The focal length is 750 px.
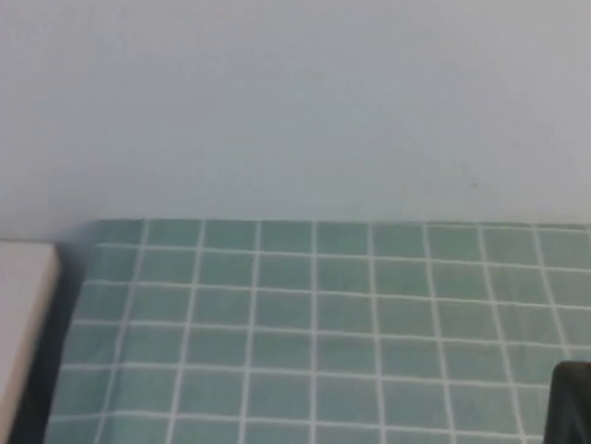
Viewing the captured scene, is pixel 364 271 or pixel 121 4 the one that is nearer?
pixel 121 4

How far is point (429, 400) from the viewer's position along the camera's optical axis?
0.558 metres

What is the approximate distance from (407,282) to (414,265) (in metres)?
0.022

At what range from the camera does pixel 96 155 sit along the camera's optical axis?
64.0cm

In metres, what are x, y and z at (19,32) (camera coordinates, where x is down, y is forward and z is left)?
(-0.137, 0.554, 0.199)

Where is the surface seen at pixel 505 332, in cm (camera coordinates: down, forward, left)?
(9.0, 60.3, -17.1)

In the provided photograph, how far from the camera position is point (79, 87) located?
23.20 inches

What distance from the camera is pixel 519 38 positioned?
0.555m

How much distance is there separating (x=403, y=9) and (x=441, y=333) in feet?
0.839

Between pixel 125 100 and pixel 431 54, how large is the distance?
241 millimetres

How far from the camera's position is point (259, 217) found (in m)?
0.693

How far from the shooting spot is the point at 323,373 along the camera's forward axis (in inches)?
22.64

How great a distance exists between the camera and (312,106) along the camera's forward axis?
60.2 cm

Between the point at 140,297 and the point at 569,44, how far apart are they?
395mm

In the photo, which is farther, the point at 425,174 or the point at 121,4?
the point at 425,174

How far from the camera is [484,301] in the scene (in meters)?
0.627

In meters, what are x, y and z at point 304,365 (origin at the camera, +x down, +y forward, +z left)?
(0.112, 0.580, -0.007)

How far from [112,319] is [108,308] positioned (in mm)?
13

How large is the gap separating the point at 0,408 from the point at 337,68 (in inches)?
13.98

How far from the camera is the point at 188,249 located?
66.9cm

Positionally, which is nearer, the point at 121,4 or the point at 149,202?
the point at 121,4
